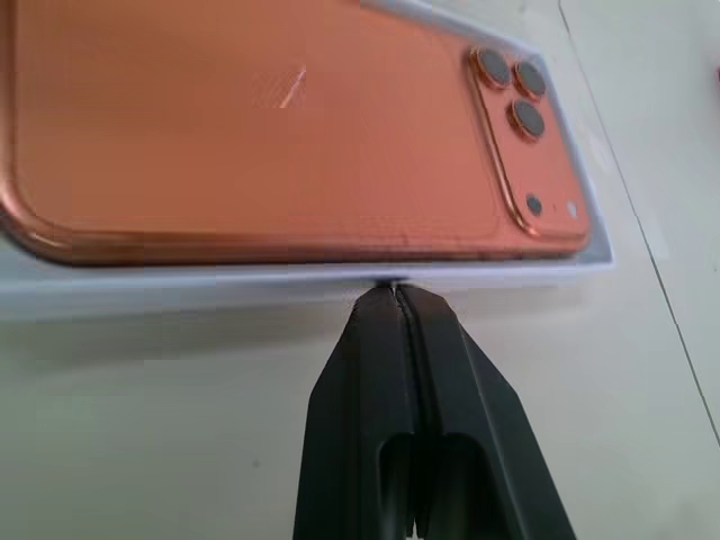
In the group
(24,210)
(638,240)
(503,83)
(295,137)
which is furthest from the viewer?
(638,240)

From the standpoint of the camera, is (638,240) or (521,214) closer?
(521,214)

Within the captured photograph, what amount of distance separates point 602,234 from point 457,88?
0.09 meters

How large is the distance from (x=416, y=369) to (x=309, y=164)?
5.2 centimetres

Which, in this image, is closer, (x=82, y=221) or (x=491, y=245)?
(x=82, y=221)

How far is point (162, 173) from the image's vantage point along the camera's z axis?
8.2 centimetres

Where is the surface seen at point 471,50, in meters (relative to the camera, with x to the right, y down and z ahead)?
(0.039, -0.074, 0.147)

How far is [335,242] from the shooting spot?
0.09 meters

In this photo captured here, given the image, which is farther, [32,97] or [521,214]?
[521,214]

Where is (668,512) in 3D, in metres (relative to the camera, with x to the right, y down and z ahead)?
(0.110, 0.085, 0.154)

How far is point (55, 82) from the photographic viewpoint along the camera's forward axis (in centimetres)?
7.7

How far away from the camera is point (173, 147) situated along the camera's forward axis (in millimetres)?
85

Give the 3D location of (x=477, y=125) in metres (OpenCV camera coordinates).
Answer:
(0.038, -0.045, 0.137)

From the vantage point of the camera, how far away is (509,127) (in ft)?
0.47

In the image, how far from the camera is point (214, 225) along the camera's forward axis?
8.3cm

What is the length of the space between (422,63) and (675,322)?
173 millimetres

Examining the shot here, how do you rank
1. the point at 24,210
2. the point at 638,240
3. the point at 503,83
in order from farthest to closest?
the point at 638,240 → the point at 503,83 → the point at 24,210

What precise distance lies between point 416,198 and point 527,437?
6.5 centimetres

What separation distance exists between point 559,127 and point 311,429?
6.15 inches

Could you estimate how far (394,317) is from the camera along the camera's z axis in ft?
0.25

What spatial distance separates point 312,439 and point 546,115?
0.15 metres

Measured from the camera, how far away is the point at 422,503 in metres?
0.06

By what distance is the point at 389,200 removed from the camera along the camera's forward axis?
0.344 ft
